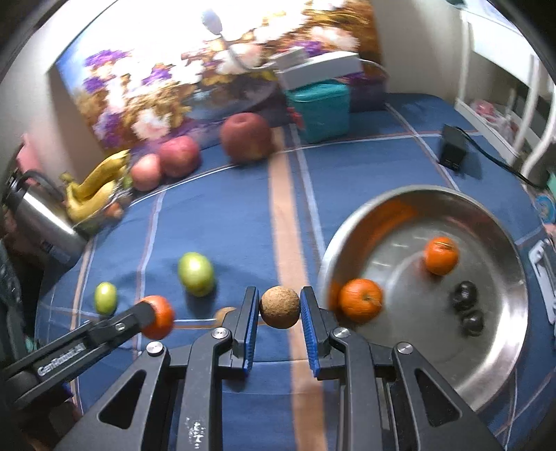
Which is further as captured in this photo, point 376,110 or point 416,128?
point 376,110

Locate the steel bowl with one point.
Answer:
(500, 364)

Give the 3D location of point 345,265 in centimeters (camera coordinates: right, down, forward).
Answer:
(5.9, 2.4, 17.6)

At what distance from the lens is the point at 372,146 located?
0.266 m

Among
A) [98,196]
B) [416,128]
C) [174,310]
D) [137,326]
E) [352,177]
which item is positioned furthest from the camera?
[98,196]

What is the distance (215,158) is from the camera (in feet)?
1.109

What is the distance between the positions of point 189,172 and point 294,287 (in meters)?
0.266

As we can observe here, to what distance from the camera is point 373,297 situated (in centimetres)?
14.9

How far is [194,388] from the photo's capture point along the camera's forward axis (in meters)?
0.049

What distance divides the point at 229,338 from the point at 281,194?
202 mm

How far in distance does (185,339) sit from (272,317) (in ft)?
0.462

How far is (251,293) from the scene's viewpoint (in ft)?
0.375

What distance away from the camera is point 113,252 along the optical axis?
29.8 centimetres

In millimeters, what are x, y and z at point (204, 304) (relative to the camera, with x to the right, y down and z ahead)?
(-78, 70, 211)

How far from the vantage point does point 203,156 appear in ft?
1.161

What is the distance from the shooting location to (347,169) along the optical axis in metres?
0.252

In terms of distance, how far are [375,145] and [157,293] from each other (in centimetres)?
35.9
